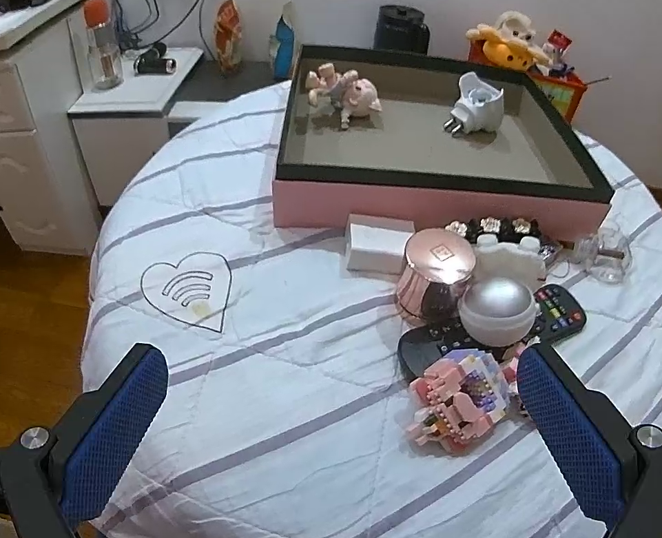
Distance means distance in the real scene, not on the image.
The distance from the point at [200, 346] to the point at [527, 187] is 257 mm.
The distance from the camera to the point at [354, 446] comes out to 219 mm.
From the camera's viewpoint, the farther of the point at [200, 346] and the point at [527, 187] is the point at [527, 187].
